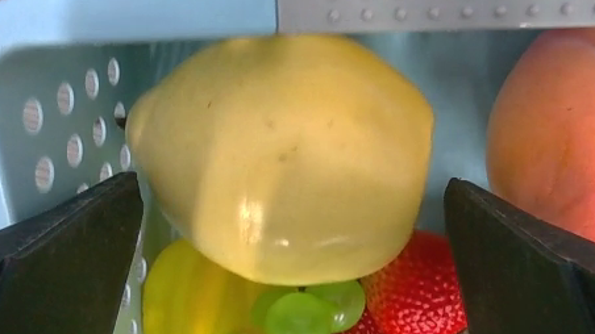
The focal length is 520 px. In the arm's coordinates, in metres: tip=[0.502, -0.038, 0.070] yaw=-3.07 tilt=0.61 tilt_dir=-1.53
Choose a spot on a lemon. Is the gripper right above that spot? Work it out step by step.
Lemon: pixel (279, 151)
Where the gripper would land: (291, 185)
Gap right in the picture ≈ -0.004 m
Gap up in the picture ≈ 0.019 m
Picture right, in the arm's axes = (cos(yaw), sin(yaw)) = (cos(-3.07), sin(-3.07)) = (-0.997, -0.072)
Picture up, in the arm's axes = (-sin(yaw), cos(yaw)) = (0.072, -0.997)
Move = gap right · picture right + gap up · picture up = -0.004 · (-0.997, -0.072) + 0.019 · (0.072, -0.997) = (0.005, -0.019) m
New position = tip + move = (0.502, -0.038) + (0.005, -0.019) = (0.507, -0.057) m
Length of the move = √(0.005² + (-0.019)²) = 0.01965 m
Lined up (within 0.02 m)? 0.01965 < 0.02, so yes
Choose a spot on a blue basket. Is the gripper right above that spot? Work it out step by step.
Blue basket: pixel (115, 20)
Where the gripper would land: (291, 185)
Gap right in the picture ≈ -0.035 m
Gap up in the picture ≈ 0.050 m
Picture right, in the arm's axes = (cos(yaw), sin(yaw)) = (cos(-3.07), sin(-3.07)) = (-0.997, -0.072)
Picture up, in the arm's axes = (-sin(yaw), cos(yaw)) = (0.072, -0.997)
Move = gap right · picture right + gap up · picture up = -0.035 · (-0.997, -0.072) + 0.050 · (0.072, -0.997) = (0.038, -0.047) m
New position = tip + move = (0.502, -0.038) + (0.038, -0.047) = (0.540, -0.085) m
Length of the move = √(0.038² + (-0.047)²) = 0.060 m
Lined up (within 0.02 m)? 0.060 ≥ 0.02, so no
